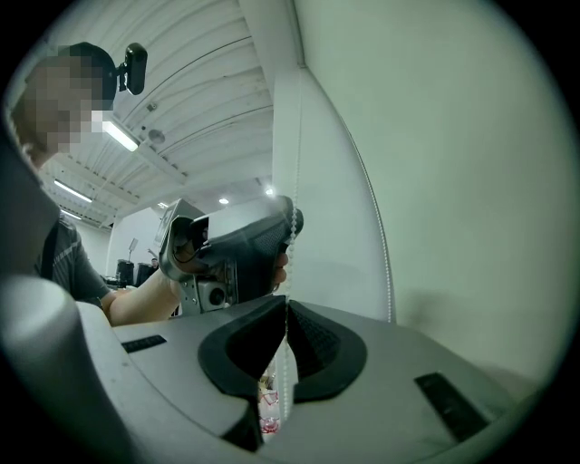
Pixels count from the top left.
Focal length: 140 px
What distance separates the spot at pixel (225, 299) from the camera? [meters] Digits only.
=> 0.136
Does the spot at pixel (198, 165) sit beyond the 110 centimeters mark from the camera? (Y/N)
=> Y.
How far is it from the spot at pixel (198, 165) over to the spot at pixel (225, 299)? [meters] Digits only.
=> 2.186
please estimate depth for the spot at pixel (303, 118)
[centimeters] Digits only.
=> 36.9
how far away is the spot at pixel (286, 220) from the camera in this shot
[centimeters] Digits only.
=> 12.1
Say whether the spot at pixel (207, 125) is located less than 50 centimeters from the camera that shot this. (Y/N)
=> N.
